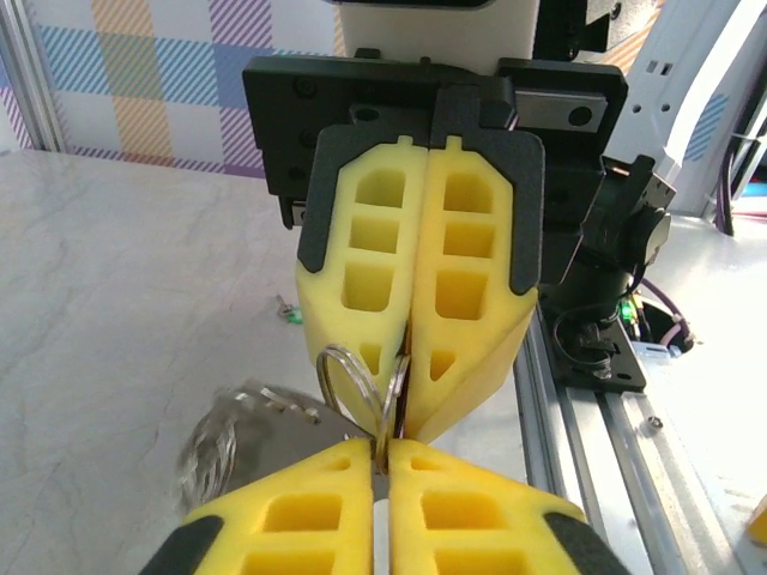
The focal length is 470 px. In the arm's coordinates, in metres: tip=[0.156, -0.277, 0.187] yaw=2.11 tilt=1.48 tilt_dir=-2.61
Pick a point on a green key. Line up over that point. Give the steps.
Green key: at (288, 315)
Going straight down, the gripper lands at: (380, 467)
Offset right in the picture ≈ -0.068 m
Offset up in the picture ≈ 0.278 m
Picture right, in the arm's axes = (cos(yaw), sin(yaw)) = (cos(2.11), sin(2.11)) = (-0.513, 0.858)
Picture up, in the arm's axes = (-sin(yaw), cos(yaw)) = (-0.858, -0.513)
Move = offset right * picture right + offset up * picture up = -0.068 * (-0.513, 0.858) + 0.278 * (-0.858, -0.513) = (-0.204, -0.201) m
New position = tip + move = (0.156, -0.277) + (-0.204, -0.201) = (-0.048, -0.478) m
Distance to move = sqrt((-0.204)^2 + (-0.201)^2) = 0.286 m
Already lined up (within 0.02 m)? 0.286 >= 0.02, so no
